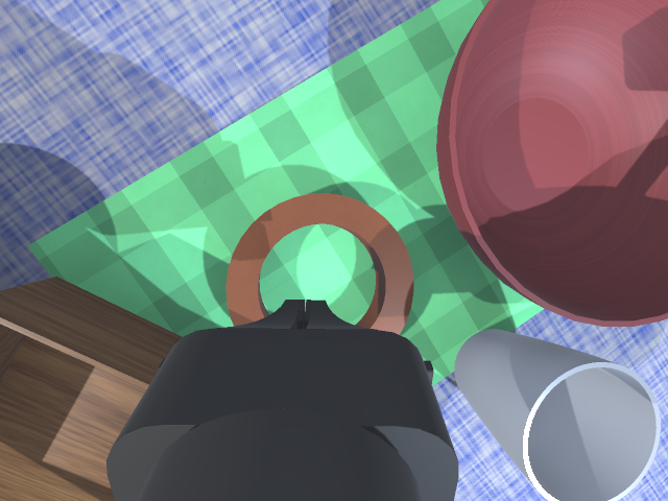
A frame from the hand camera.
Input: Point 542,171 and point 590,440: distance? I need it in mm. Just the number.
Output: 168
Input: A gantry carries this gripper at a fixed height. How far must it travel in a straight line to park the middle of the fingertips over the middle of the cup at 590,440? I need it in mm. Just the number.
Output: 148
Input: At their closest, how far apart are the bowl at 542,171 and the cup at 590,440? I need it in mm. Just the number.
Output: 15
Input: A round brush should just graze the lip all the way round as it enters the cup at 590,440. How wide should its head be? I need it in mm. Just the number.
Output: 69
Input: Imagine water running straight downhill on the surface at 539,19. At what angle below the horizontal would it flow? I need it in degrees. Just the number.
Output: 53
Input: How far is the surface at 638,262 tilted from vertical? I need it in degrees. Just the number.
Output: 30
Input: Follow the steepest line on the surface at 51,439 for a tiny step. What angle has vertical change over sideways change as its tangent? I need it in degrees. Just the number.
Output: 0
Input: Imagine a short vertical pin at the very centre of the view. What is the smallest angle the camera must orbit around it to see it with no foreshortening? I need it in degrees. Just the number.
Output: 81
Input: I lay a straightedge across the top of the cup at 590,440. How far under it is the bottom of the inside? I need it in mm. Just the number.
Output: 86
